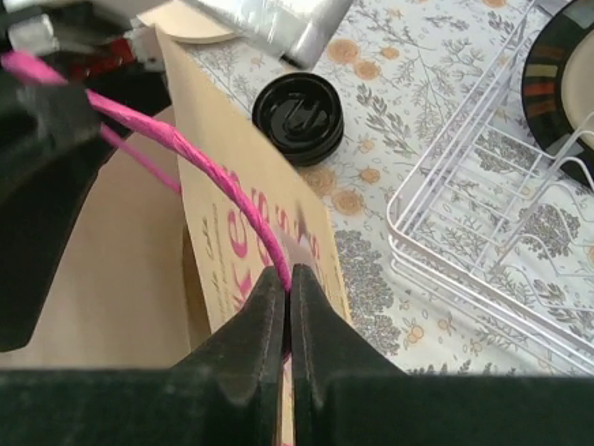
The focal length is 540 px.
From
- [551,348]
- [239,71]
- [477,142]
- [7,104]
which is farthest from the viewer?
[239,71]

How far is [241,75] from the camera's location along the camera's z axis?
2.017 feet

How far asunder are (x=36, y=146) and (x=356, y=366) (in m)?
0.061

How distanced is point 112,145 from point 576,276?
0.448 meters

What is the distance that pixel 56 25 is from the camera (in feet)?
0.368

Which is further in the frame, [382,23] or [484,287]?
[382,23]

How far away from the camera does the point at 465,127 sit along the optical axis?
572 mm

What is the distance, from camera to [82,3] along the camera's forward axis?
0.386 feet

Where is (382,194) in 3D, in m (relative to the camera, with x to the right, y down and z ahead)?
(0.086, -0.029, 0.539)

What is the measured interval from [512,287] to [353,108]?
249 millimetres

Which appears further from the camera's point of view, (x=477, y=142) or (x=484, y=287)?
(x=477, y=142)

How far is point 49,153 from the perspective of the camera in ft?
0.284

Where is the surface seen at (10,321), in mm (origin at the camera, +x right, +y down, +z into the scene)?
(-112, 38, 208)

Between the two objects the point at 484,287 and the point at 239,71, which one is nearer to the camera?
the point at 484,287

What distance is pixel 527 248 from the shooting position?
507 millimetres

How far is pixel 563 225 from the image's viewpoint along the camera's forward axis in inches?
20.35

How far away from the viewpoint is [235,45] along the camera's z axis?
0.637 m

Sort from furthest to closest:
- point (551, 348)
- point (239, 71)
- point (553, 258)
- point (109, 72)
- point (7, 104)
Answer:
point (239, 71), point (553, 258), point (551, 348), point (109, 72), point (7, 104)

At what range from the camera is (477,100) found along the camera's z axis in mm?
590

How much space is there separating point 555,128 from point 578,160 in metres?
0.042

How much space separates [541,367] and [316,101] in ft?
1.054

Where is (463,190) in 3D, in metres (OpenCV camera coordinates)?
(0.168, -0.033, 0.538)

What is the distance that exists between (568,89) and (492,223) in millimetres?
140
